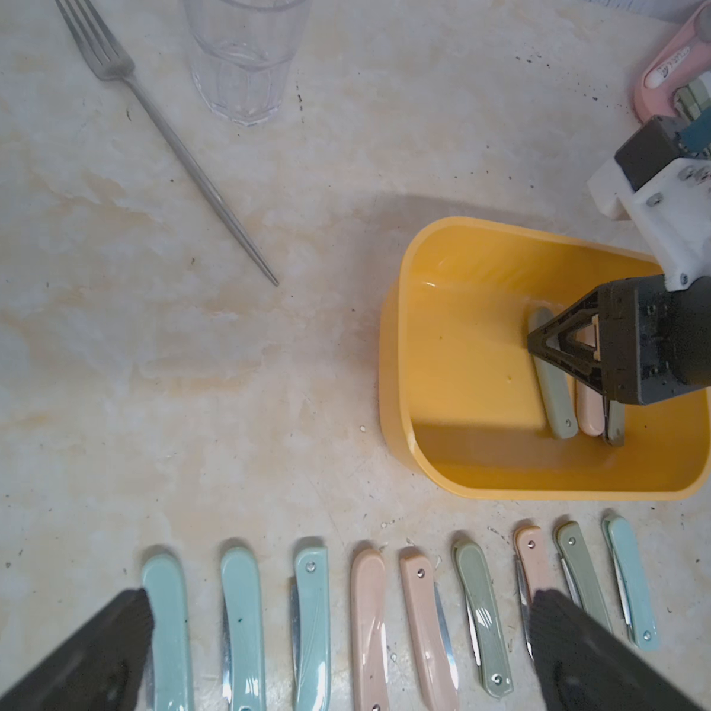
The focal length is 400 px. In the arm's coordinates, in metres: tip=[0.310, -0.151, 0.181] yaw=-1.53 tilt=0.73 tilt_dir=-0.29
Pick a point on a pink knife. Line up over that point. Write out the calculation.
Pink knife: pixel (589, 408)
Where the gripper would land: (247, 506)
Gap right in the image ≈ 0.264 m
Gap up in the image ≈ 0.064 m
Image right, in the arm's axes = (cos(yaw), sin(yaw)) = (cos(-1.53), sin(-1.53)) = (0.041, -0.999)
Image up, in the arm's axes = (-sin(yaw), cos(yaw)) = (0.999, 0.041)
Move = gap right · image right + gap up · image up = 0.264 · (0.041, -0.999) + 0.064 · (0.999, 0.041) = (0.075, -0.261) m
Target = tip + move = (0.310, -0.151) + (0.075, -0.261) = (0.385, -0.412) m
Length of the move = √(0.075² + (-0.261)²) = 0.272 m
Lined up before moving (within 0.02 m)? 0.272 ≥ 0.02, so no
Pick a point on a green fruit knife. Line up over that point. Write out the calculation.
Green fruit knife: pixel (553, 394)
Where the gripper would land: (247, 506)
Gap right in the image ≈ 0.231 m
Gap up in the image ≈ 0.074 m
Image right, in the arm's axes = (cos(yaw), sin(yaw)) = (cos(-1.53), sin(-1.53)) = (0.041, -0.999)
Image up, in the arm's axes = (-sin(yaw), cos(yaw)) = (0.999, 0.041)
Move = gap right · image right + gap up · image up = 0.231 · (0.041, -0.999) + 0.074 · (0.999, 0.041) = (0.083, -0.228) m
Target = tip + move = (0.310, -0.151) + (0.083, -0.228) = (0.393, -0.379) m
Length of the move = √(0.083² + (-0.228)²) = 0.243 m
Lined up before moving (within 0.02 m)? 0.243 ≥ 0.02, so no
